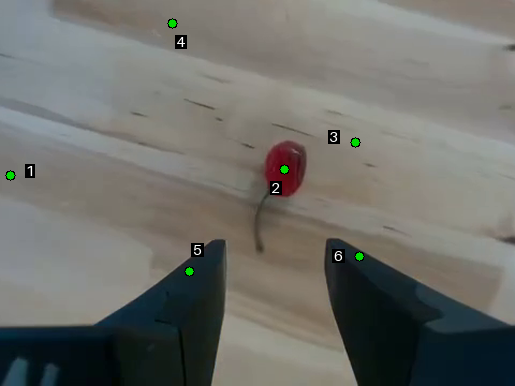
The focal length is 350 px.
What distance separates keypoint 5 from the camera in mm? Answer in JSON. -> {"value_mm": 80}
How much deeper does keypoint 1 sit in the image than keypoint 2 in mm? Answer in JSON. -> {"value_mm": 23}
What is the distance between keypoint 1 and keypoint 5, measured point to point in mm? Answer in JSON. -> {"value_mm": 150}
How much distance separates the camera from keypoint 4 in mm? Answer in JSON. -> {"value_mm": 165}
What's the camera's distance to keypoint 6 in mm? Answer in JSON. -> {"value_mm": 92}
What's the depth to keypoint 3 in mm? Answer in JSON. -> {"value_mm": 174}
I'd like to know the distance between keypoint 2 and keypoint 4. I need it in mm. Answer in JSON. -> {"value_mm": 89}
